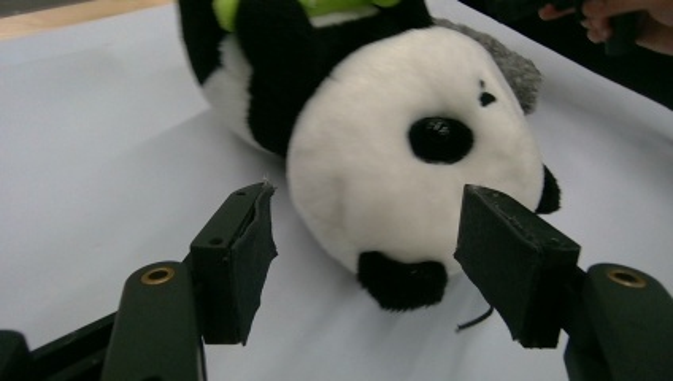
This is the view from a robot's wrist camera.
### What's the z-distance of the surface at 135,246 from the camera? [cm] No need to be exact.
18 cm

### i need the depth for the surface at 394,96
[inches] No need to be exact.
7 in

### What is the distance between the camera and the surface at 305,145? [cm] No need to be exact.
18 cm

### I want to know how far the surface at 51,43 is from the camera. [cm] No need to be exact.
26 cm

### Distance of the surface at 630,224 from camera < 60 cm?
Yep

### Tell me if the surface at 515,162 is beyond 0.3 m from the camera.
Nope

